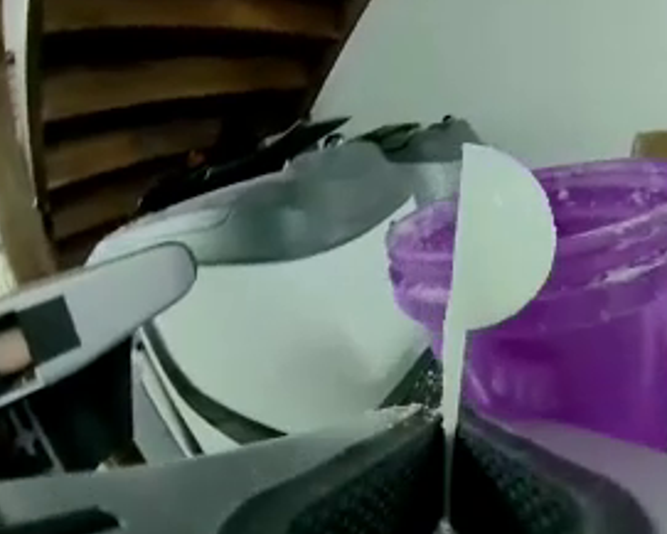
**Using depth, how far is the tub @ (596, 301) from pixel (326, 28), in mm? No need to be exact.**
1683 millimeters

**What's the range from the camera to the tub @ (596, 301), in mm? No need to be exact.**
103 millimeters

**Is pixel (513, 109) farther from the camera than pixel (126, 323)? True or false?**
true

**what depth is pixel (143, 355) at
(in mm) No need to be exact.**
577 millimeters

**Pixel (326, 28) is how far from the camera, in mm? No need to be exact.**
1433 millimeters

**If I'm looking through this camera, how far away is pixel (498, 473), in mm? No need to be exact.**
78 millimeters

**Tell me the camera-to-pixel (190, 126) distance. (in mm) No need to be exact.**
1538 millimeters

